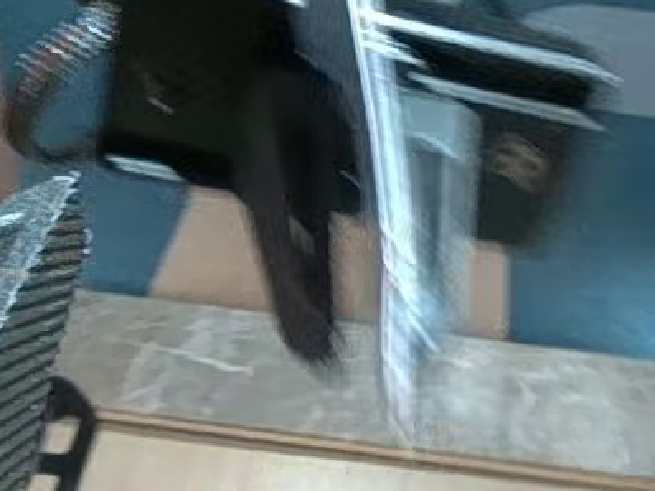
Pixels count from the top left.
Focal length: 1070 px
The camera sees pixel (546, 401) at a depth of 1.45 m.
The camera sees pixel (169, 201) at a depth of 1.79 m.
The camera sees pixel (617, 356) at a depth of 1.52 m.
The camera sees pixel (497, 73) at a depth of 0.24 m.
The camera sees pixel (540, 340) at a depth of 1.56 m.
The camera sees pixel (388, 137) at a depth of 0.22 m.
